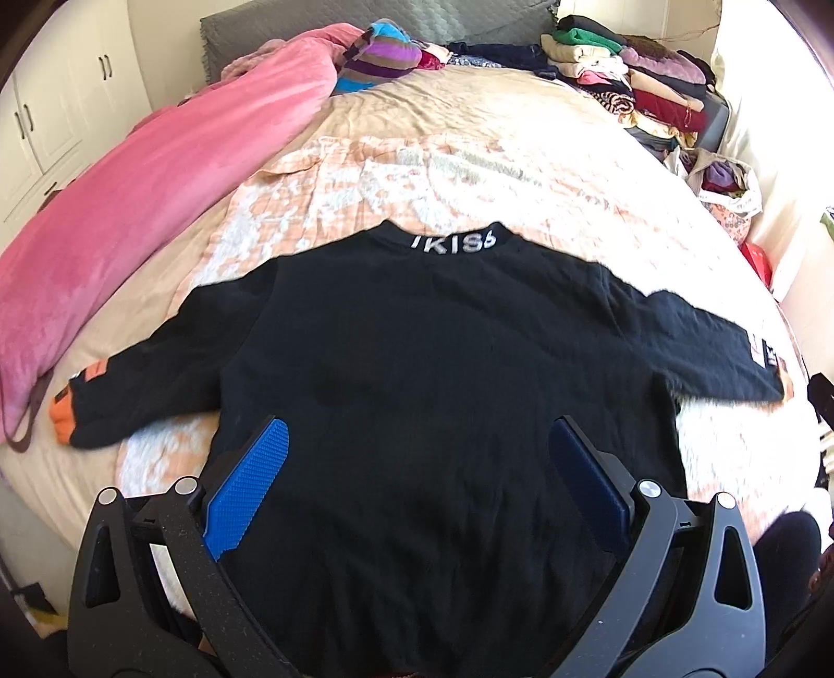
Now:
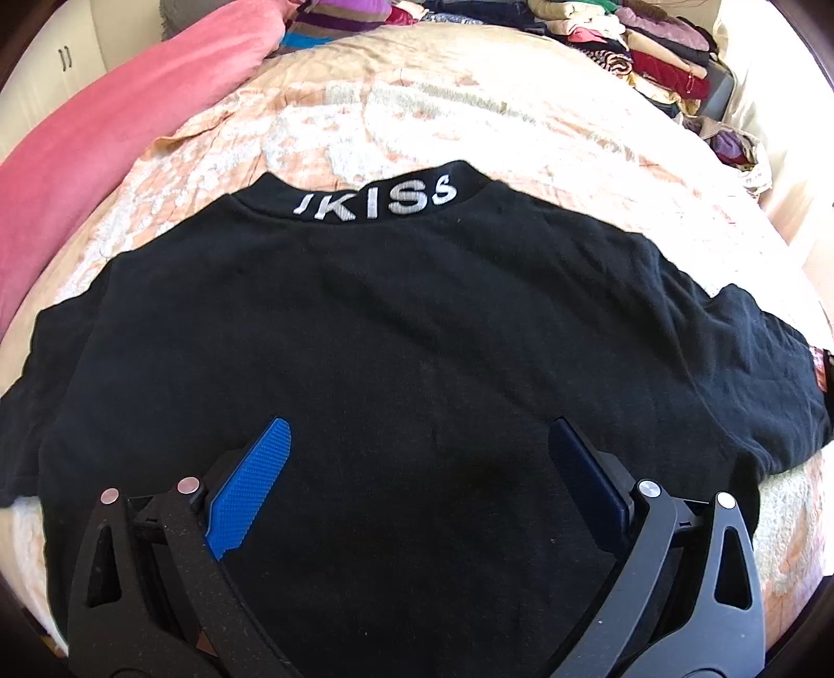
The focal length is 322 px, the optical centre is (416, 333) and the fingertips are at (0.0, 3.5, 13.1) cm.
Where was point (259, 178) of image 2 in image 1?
[382, 223]
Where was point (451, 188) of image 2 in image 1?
[493, 237]
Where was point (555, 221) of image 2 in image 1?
[548, 257]
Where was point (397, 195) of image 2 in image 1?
[467, 241]
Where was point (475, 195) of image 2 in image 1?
[506, 242]
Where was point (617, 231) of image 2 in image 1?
[581, 262]
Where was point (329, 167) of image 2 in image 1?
[416, 217]
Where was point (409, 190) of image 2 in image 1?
[473, 239]
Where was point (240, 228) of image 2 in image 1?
[380, 252]
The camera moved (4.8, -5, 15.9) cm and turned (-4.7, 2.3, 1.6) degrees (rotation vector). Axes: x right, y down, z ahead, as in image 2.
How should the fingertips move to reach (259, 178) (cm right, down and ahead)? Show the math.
Same point in image 1: (382, 223)
Lens distortion: too large to triangulate
Depth by eye ~ 17.6 cm
Right of the camera ~ -10.3 cm
Down from the camera ~ -10.2 cm
From the fingertips = (right, down, depth) - fingertips = (-10.3, -10.2, 17.6) - (0.0, 3.5, 13.1) = (-10.3, -13.7, 4.5) cm
Would the fingertips close on that exact spot? no
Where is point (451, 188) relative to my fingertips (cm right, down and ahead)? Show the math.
Same point in image 1: (493, 237)
Lens distortion: too large to triangulate
Depth by eye ~ 17.3 cm
Right of the camera ~ 2.1 cm
Down from the camera ~ -8.4 cm
From the fingertips = (right, down, depth) - fingertips = (2.1, -8.4, 17.3) - (0.0, 3.5, 13.1) = (2.1, -11.9, 4.2) cm
Would the fingertips close on that exact spot? no
